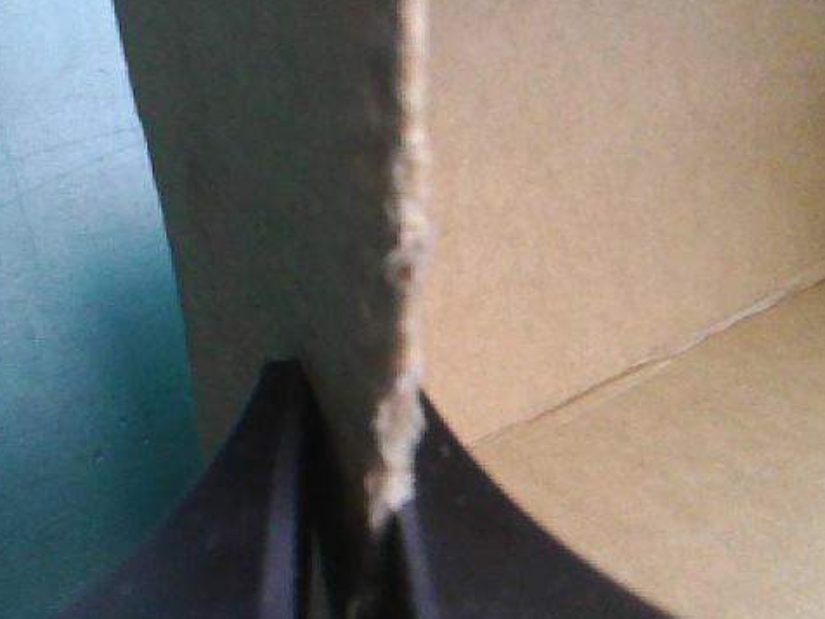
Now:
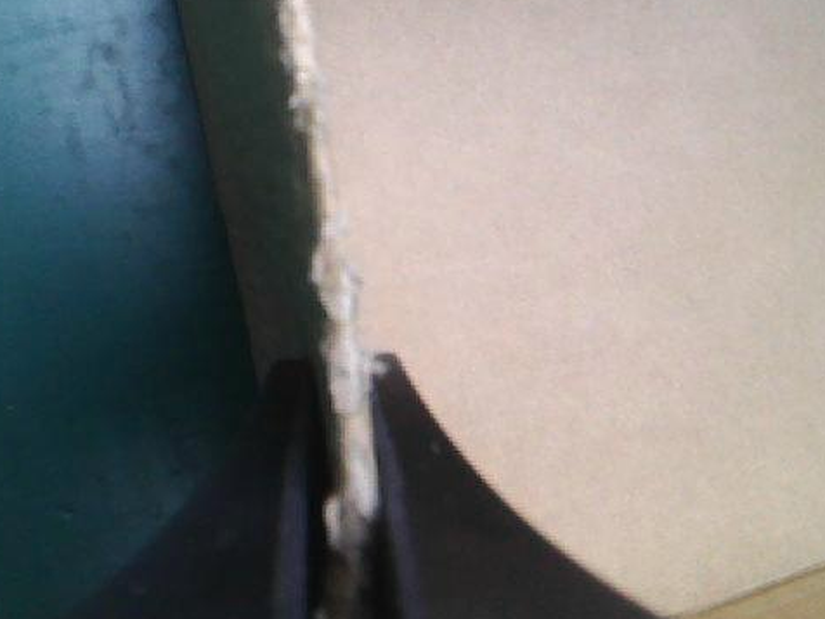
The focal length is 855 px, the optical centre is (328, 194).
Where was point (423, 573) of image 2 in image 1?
on the gripper
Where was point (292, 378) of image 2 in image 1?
on the gripper
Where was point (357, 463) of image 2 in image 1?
moved
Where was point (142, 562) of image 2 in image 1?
on the gripper
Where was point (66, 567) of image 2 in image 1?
[192, 407]
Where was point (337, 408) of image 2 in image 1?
moved
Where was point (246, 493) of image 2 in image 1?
on the gripper
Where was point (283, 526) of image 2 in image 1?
on the gripper
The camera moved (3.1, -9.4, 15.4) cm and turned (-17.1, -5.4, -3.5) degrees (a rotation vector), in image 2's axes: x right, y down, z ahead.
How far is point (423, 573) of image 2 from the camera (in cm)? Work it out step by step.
In image 1: it moves with the camera, so can't triangulate
Estimated depth ≈ 6.8 cm
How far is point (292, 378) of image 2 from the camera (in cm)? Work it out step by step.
In image 1: it moves with the camera, so can't triangulate
Estimated depth ≈ 10.7 cm
